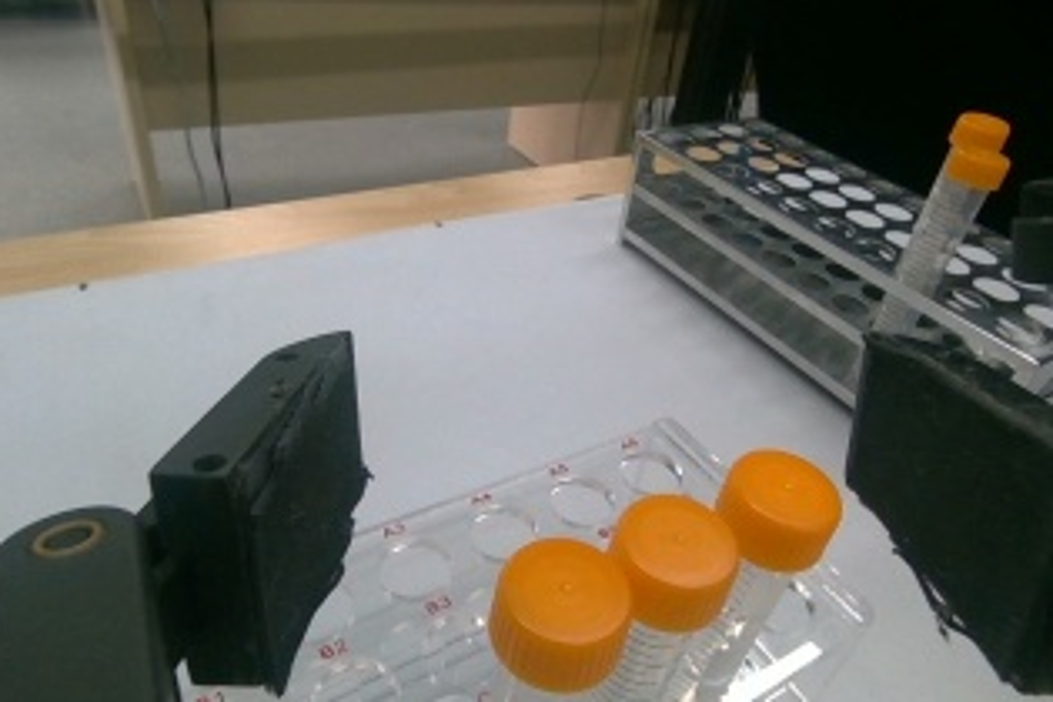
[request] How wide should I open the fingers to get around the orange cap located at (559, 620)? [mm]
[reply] Roughly 19 millimeters.
